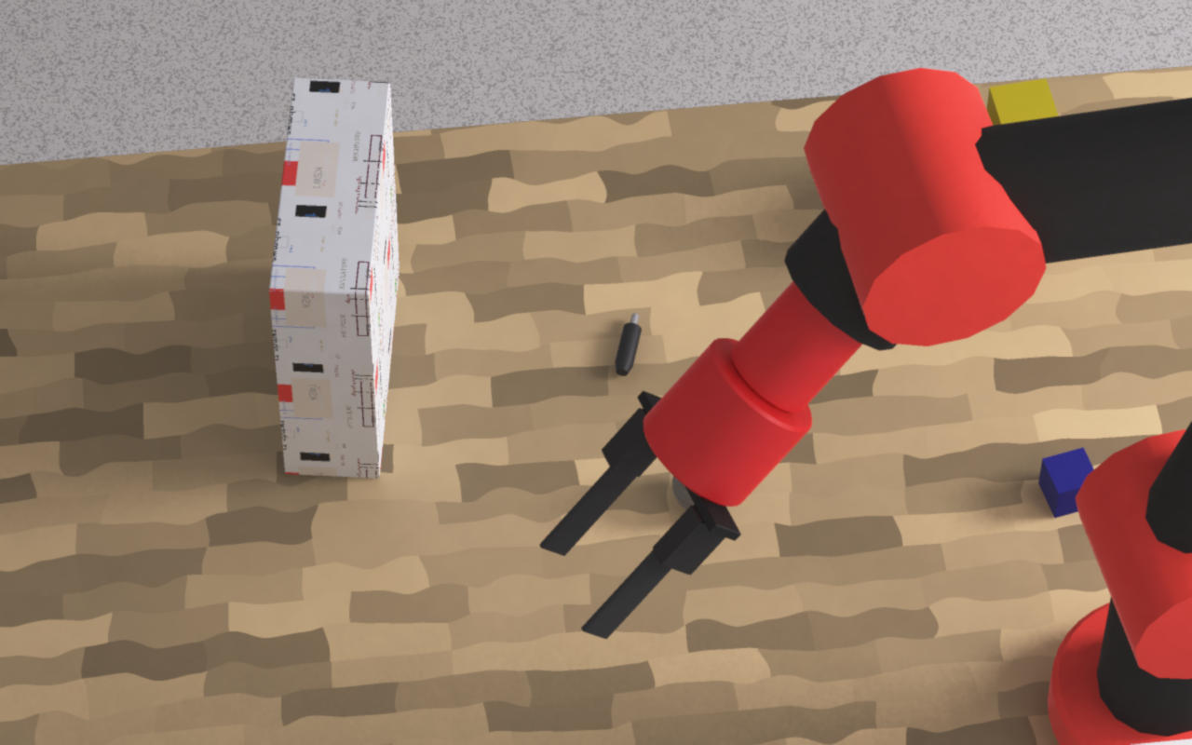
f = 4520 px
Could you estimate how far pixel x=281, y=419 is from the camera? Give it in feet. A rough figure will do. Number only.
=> 9
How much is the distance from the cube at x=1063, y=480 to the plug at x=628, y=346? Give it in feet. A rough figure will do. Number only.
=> 1
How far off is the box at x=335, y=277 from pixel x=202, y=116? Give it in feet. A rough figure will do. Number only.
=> 4
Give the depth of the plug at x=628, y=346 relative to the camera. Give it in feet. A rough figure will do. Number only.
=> 10
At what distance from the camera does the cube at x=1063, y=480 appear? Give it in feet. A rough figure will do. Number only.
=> 9
